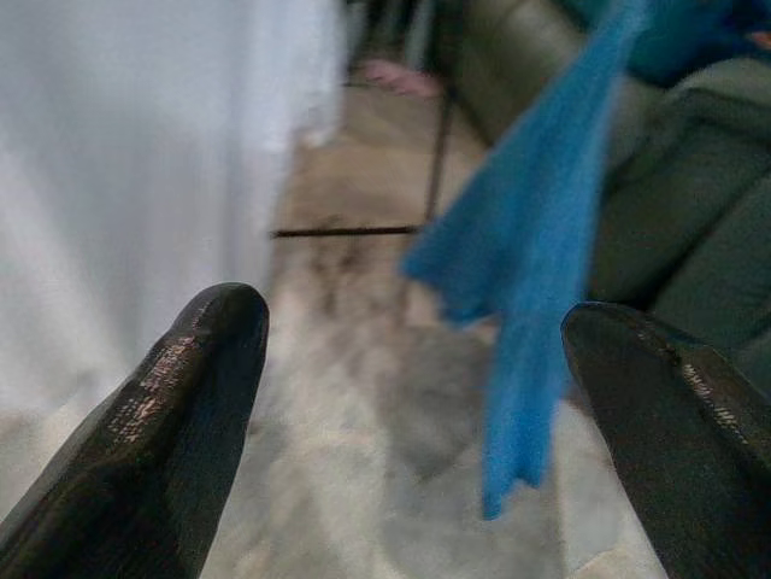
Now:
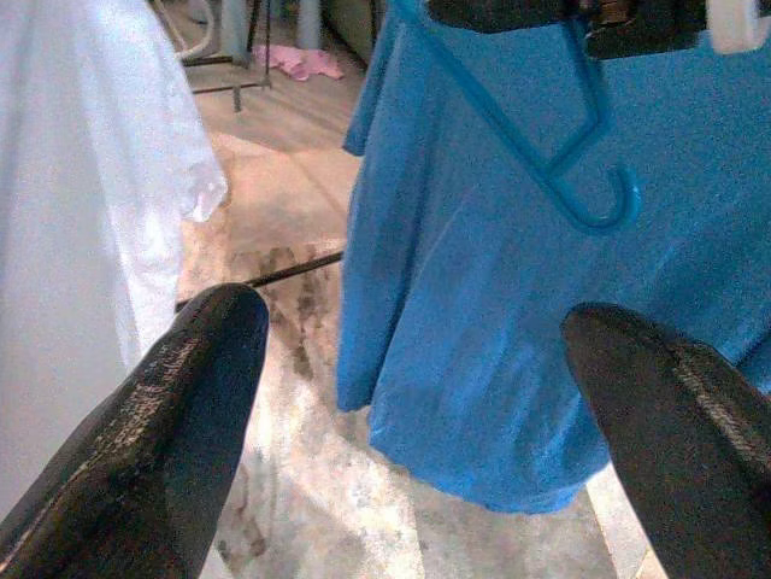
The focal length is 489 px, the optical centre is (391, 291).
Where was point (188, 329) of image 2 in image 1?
on the gripper
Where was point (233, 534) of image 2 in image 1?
hidden
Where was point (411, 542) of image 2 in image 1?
[383, 466]
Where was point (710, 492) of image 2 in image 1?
on the gripper
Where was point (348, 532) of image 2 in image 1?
[331, 443]
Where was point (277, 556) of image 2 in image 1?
[267, 443]
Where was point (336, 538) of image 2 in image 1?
[320, 444]
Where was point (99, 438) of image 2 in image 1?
on the gripper
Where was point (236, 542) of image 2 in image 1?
hidden
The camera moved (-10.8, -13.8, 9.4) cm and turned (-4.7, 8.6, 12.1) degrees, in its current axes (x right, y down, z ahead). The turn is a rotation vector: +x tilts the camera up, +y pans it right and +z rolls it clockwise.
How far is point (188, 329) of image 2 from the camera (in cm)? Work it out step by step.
In image 1: it moves with the camera, so can't triangulate
Depth ≈ 7.5 cm
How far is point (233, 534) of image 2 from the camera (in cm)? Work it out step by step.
In image 1: hidden, so can't triangulate
Depth ≈ 68.3 cm
